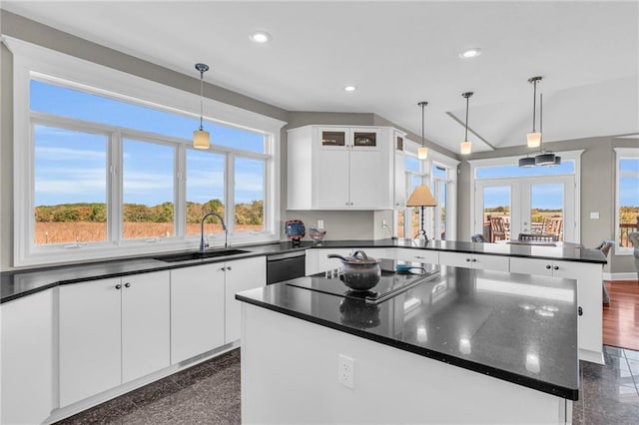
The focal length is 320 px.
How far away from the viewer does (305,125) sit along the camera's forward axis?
14.5 ft

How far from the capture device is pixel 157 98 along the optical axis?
2.97m

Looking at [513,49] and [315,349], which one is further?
[513,49]

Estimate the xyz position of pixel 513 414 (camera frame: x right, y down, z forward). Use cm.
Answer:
(56, 58, 92)

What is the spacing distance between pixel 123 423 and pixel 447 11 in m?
3.40

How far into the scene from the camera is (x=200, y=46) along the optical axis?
264cm

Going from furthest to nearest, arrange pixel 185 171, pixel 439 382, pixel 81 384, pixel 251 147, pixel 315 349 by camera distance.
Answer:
pixel 251 147 > pixel 185 171 > pixel 81 384 > pixel 315 349 > pixel 439 382

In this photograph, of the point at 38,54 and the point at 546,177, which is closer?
the point at 38,54

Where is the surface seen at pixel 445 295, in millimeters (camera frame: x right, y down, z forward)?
(641, 423, 1626)

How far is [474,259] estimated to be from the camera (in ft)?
10.9

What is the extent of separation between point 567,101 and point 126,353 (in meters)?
7.37

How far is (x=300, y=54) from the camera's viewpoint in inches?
109

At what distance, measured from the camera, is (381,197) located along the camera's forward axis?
4.30 m

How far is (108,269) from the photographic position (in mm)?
2289

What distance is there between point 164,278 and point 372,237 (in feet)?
9.45

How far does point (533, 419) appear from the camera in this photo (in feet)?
2.91

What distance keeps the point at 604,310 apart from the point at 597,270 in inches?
87.3

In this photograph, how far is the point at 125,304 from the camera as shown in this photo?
222 cm

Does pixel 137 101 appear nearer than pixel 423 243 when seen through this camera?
Yes

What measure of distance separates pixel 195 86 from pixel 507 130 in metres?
6.15

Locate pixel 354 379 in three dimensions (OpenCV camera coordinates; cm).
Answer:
(14, 64, 124)

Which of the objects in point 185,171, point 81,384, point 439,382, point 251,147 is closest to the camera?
point 439,382

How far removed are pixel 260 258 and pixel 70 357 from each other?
160 cm
